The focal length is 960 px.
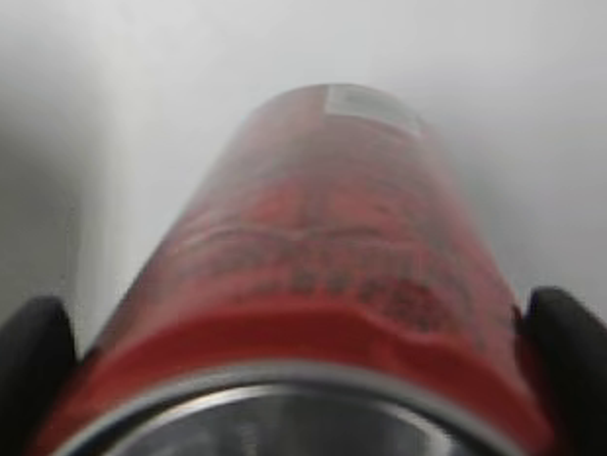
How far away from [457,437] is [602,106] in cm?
21.9

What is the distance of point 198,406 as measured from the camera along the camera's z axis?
0.081 m

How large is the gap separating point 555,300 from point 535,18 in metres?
0.177

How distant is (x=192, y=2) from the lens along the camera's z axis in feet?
0.937

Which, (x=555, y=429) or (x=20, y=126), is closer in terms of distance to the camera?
(x=555, y=429)

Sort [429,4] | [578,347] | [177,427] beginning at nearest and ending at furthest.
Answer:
[177,427]
[578,347]
[429,4]

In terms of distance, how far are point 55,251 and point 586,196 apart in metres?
0.164

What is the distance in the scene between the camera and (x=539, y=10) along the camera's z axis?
10.86 inches

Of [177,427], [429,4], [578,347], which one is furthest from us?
[429,4]

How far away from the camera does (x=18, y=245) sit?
0.306 metres

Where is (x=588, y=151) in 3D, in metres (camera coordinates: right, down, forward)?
(0.084, -0.023, 0.282)

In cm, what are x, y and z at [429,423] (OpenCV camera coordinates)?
(1.0, 1.6, 8.0)

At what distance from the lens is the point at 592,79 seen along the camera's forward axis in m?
0.278

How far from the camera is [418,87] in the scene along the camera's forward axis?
0.931 ft

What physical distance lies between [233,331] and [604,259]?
8.78 inches

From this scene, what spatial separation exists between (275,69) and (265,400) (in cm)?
21.6

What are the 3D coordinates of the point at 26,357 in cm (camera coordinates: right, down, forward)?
(-2.9, 1.4, 10.2)

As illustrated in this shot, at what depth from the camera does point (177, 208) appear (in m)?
0.298

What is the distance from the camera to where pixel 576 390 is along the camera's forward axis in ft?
0.321

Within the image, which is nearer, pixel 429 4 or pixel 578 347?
pixel 578 347

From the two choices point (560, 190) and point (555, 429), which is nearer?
point (555, 429)

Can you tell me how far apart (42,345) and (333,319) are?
0.037 metres

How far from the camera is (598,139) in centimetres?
28.1
